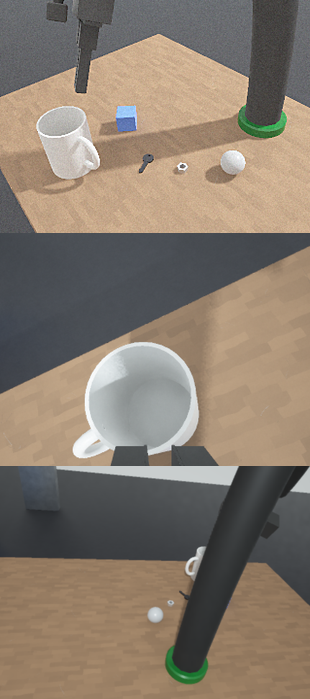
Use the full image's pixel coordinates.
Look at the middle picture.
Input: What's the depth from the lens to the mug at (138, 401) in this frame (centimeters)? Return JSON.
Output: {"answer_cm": 24}
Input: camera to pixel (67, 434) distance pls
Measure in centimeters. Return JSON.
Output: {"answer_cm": 25}
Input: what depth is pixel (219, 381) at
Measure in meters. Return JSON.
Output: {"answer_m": 0.24}
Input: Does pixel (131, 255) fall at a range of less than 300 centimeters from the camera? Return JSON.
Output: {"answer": true}
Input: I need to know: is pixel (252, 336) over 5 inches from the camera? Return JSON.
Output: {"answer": true}
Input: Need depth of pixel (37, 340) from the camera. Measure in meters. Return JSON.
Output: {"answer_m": 1.12}
